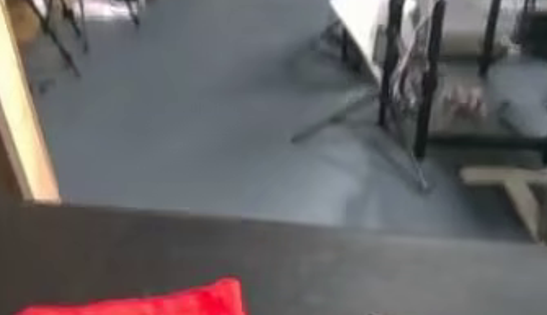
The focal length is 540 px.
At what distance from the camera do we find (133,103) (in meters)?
2.756

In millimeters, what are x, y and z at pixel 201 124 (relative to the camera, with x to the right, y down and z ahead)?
(-338, -147, 2515)

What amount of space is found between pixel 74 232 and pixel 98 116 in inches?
92.32

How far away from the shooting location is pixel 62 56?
3.408 meters

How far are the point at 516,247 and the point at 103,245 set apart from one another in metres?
0.295

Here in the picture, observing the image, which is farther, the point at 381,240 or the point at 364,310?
the point at 381,240

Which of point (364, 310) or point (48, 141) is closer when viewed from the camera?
point (364, 310)

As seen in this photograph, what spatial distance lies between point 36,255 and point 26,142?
2.606 ft

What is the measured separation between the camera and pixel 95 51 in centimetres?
353.6

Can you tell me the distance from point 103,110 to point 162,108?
304 mm

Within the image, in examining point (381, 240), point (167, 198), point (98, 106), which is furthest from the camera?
point (98, 106)

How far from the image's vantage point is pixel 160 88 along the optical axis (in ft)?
9.614

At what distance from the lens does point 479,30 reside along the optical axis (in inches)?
135.87

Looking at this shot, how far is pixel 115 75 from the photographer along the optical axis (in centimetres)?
312.6

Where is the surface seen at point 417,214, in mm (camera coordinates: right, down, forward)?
(475, 193, 1806)

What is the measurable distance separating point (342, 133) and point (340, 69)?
840mm

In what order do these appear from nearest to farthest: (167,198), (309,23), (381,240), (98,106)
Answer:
(381,240), (167,198), (98,106), (309,23)

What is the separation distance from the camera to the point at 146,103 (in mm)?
2752

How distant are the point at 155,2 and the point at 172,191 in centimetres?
315.0

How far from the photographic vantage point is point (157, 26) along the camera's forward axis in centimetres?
403.0

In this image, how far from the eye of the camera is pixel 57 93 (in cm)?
288.9

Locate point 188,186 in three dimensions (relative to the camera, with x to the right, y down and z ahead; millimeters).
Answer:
(-325, 114, 2028)

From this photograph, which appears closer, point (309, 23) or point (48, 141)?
point (48, 141)
